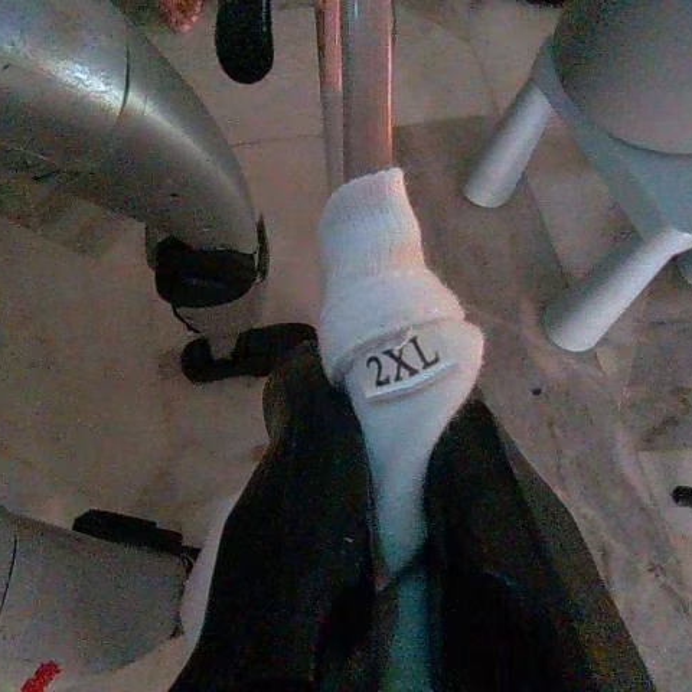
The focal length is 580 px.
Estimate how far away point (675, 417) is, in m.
0.795
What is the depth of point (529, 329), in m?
0.835
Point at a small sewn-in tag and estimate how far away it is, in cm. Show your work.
Pixel: (413, 361)
Edges: (361, 386), (447, 344)
Apparent size = √((447 − 361)² + (386 − 344)²) = 96 px
Physical size ≈ 1.2 cm
Depth = focal length × physical size ÷ apparent size = 580 × 1.2 ÷ 96 = 7.2 cm
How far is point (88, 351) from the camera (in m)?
0.821
